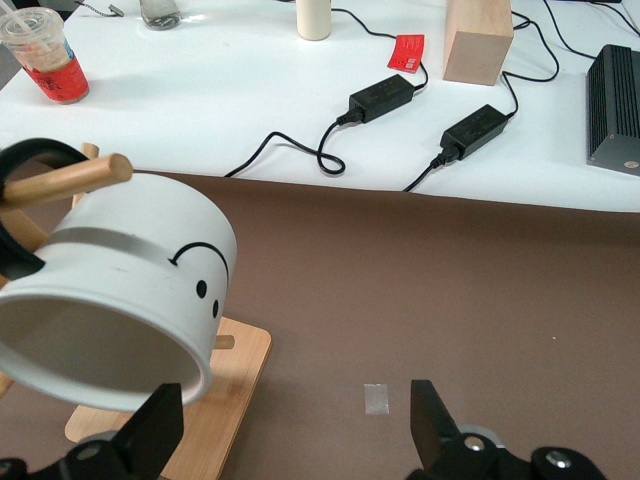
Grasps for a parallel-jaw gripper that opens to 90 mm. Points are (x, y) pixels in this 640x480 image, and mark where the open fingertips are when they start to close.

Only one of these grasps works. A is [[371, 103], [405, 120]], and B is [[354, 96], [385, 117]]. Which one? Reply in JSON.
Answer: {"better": "B", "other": "finger_hits_object"}

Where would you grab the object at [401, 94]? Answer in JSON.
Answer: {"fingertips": [[345, 101], [387, 115]]}

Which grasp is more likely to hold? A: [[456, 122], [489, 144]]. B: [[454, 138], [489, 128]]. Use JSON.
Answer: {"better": "A", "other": "too_narrow"}

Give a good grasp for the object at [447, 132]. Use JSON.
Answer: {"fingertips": [[453, 121], [497, 144]]}

